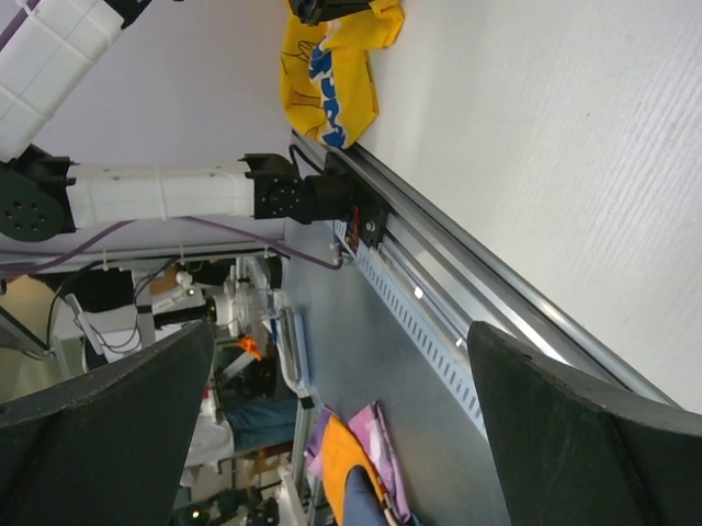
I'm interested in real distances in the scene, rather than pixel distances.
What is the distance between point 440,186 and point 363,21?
229mm

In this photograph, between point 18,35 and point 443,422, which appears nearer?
point 18,35

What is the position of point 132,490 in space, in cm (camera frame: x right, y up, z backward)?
(-4.8, -4.9, -9.3)

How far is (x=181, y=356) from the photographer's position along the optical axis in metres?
0.119

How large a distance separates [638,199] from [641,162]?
21 mm

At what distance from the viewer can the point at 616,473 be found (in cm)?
6.9

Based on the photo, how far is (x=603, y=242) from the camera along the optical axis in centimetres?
26.9

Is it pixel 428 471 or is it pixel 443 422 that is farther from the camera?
pixel 428 471

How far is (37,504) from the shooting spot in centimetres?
6.5

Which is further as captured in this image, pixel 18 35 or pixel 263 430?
pixel 263 430

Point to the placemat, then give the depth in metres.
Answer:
(329, 66), 0.566 metres

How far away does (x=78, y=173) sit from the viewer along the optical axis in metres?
0.434

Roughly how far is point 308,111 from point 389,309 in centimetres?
35.5

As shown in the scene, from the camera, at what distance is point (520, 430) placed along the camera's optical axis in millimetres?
106

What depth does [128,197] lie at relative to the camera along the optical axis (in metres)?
0.448

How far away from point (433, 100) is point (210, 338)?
352 millimetres

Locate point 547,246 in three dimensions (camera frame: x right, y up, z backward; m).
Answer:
(0.143, 0.015, -0.310)

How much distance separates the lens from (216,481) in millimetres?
3530
